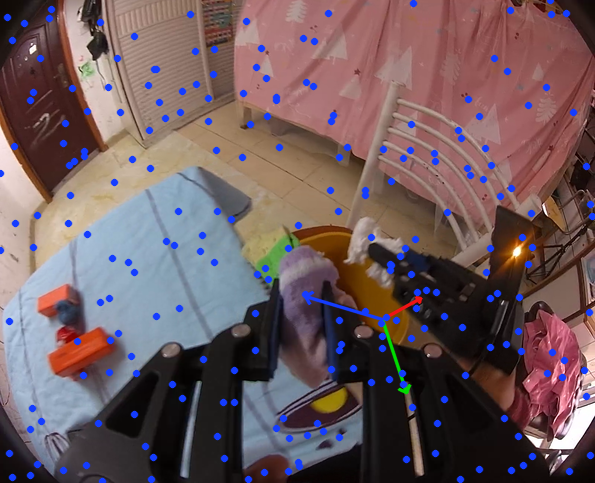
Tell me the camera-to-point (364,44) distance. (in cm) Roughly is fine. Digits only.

80

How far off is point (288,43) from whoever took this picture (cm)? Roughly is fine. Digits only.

97

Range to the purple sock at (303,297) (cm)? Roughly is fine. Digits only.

10

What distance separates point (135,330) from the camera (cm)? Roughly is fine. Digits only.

18

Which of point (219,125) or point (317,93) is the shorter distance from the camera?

point (317,93)

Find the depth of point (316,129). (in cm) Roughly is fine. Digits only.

125

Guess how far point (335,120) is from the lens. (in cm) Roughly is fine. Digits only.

115

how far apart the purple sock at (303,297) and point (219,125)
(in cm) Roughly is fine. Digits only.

201

